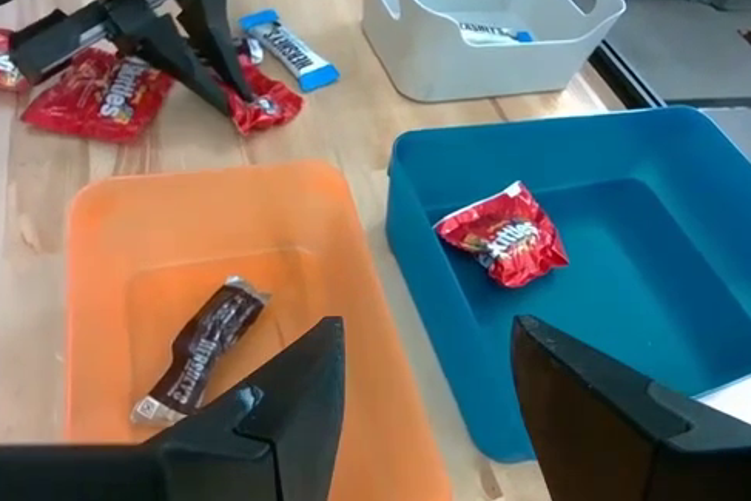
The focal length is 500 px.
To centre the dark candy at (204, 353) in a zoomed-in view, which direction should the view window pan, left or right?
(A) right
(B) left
B
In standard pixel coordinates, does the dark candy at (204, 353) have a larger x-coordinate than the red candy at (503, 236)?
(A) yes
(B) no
B
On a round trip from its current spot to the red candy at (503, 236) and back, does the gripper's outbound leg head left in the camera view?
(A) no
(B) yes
A
